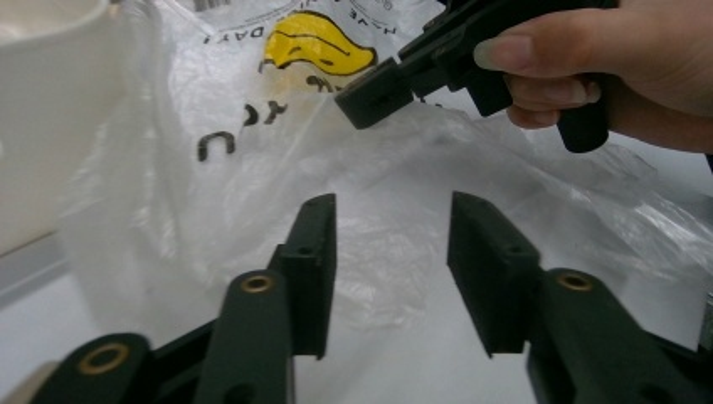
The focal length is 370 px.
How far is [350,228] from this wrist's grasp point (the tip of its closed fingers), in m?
0.090

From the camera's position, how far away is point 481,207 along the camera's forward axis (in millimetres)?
94

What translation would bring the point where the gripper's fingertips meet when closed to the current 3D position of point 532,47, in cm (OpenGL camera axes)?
(6.2, 7.0, -3.6)

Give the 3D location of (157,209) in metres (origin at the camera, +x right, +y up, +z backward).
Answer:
(-0.107, -0.004, -0.196)

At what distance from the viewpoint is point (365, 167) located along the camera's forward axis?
23.7 cm

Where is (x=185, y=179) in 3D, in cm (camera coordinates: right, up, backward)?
(-10.0, 1.3, -21.4)

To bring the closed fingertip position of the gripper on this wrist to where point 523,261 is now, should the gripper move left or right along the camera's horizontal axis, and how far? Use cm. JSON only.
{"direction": "right", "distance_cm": 2.2}

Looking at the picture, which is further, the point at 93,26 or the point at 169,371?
the point at 93,26

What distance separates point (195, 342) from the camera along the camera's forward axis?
0.222 ft

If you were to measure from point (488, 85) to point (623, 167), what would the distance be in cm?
15.4

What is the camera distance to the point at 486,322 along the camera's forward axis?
8.0cm

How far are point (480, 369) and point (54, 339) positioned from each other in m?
0.177

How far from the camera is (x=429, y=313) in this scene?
17.1 cm

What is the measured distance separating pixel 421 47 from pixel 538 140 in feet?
0.450

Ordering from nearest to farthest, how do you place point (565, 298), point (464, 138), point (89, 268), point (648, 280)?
point (565, 298), point (89, 268), point (648, 280), point (464, 138)

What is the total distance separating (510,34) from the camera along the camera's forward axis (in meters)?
0.154

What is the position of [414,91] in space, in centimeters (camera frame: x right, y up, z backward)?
(3.2, 5.9, -19.6)

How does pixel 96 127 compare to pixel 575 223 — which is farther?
pixel 575 223

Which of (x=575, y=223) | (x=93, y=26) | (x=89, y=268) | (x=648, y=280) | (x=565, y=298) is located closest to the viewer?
(x=565, y=298)

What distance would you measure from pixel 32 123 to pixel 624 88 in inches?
10.57

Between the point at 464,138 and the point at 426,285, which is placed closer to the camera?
the point at 426,285

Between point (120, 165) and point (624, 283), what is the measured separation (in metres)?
0.271

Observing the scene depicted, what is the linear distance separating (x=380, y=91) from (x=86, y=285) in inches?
6.71

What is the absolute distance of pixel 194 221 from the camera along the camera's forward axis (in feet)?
0.636

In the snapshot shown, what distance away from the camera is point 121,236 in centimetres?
18.3

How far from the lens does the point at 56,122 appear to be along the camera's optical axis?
0.484 feet

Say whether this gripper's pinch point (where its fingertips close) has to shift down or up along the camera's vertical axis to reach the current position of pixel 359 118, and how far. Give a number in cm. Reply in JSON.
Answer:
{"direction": "up", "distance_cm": 5.3}
